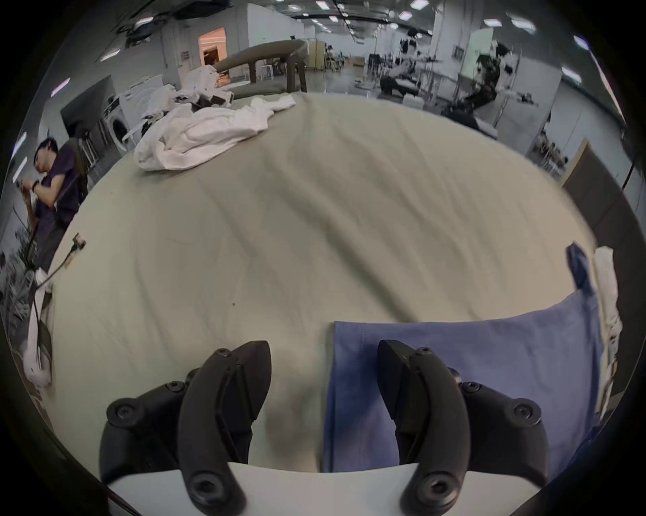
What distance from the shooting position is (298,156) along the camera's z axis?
22.0 centimetres

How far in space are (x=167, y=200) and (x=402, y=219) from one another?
0.27 metres

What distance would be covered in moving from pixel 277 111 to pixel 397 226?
16.04 inches

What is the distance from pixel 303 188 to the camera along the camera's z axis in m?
0.18

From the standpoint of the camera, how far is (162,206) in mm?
175

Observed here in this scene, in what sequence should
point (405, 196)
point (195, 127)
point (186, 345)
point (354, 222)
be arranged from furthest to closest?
point (195, 127)
point (405, 196)
point (354, 222)
point (186, 345)

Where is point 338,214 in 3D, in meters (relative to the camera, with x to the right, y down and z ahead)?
(0.013, -0.039, 0.165)

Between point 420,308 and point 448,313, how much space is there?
25mm

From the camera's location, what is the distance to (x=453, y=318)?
0.12 m

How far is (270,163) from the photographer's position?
0.693ft

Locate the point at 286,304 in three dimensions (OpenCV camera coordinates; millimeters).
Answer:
(-25, 31, 122)

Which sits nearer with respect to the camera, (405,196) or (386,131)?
(405,196)

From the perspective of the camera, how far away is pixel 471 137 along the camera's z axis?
36.6cm

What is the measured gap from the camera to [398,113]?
0.38m

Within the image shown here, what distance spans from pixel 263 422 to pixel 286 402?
0.068ft

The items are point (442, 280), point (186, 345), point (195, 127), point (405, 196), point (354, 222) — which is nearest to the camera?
point (186, 345)

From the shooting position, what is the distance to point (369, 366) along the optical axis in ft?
0.35

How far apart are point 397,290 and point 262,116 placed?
36.5 centimetres

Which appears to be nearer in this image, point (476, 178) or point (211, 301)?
point (211, 301)

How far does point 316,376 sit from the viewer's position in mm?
99

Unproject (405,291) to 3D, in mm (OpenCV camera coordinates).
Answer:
(58, 24, 127)

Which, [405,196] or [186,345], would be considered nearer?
[186,345]

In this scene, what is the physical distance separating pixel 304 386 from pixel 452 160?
0.37m
